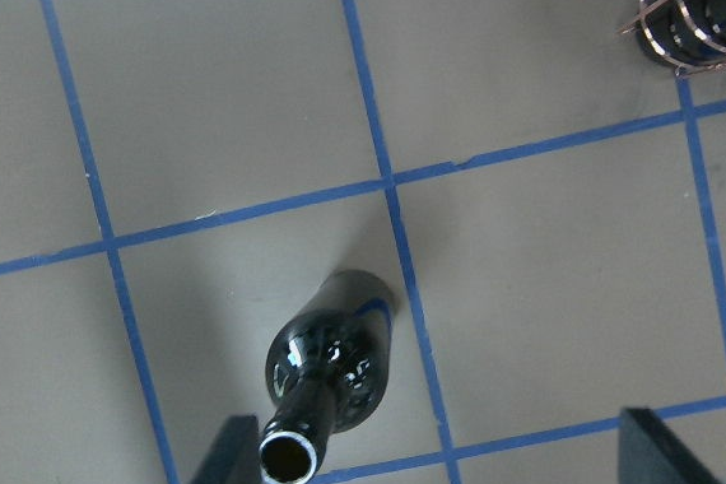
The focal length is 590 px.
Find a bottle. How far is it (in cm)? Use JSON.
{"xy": [327, 358], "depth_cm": 32.2}
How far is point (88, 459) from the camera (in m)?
0.515
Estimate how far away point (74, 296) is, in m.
0.502
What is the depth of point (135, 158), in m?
0.490
